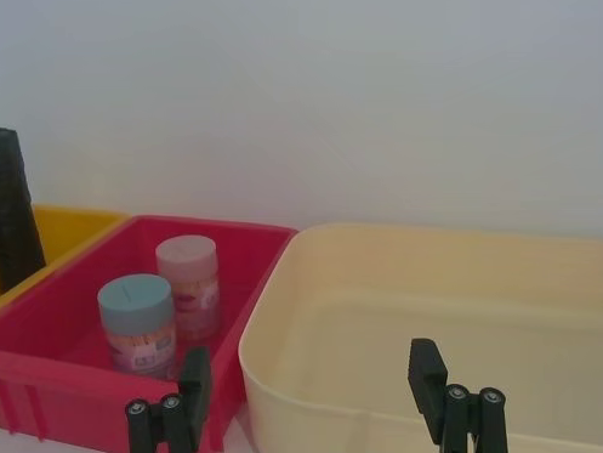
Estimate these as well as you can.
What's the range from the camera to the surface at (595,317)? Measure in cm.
44.9 centimeters
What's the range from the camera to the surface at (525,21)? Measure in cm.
43.6 centimeters
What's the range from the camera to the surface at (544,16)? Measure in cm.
43.2 centimeters
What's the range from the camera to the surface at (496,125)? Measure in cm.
47.1 centimeters
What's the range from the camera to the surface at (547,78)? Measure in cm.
44.9 centimeters
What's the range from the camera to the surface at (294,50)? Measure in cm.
47.7 centimeters
